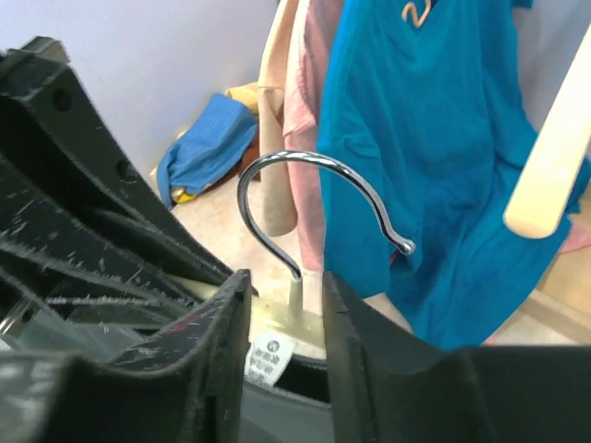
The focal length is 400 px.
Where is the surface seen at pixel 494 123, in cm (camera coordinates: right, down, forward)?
(29.9, -14.7, 59.1)

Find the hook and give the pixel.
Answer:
(309, 155)

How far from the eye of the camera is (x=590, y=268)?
0.565 m

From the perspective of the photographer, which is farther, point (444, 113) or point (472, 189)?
point (472, 189)

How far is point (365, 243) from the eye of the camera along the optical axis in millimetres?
409

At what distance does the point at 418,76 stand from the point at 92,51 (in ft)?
1.875

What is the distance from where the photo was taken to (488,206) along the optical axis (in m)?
0.592

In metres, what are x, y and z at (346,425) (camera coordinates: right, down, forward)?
(0.010, 0.038, 0.074)

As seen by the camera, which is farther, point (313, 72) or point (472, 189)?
point (472, 189)

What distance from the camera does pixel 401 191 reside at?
470 millimetres

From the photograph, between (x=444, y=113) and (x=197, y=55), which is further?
(x=197, y=55)

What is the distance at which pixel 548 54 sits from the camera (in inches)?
23.81

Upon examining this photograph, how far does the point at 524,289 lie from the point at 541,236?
0.356 meters

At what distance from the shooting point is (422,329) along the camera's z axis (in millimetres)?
554

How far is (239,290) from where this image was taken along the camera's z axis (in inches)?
4.52

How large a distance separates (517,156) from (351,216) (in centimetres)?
39.2

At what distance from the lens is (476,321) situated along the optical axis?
0.546m

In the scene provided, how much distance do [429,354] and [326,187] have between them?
0.941ft
